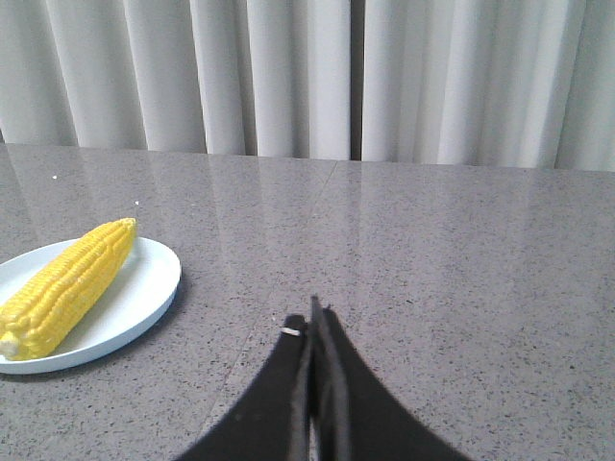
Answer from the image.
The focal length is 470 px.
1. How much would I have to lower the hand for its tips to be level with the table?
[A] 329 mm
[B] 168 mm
B
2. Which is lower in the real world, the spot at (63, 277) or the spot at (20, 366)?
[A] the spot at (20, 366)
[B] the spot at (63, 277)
A
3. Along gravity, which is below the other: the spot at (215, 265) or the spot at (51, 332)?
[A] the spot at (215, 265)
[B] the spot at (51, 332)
A
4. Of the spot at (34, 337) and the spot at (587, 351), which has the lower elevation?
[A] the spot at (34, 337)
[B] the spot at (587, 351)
B
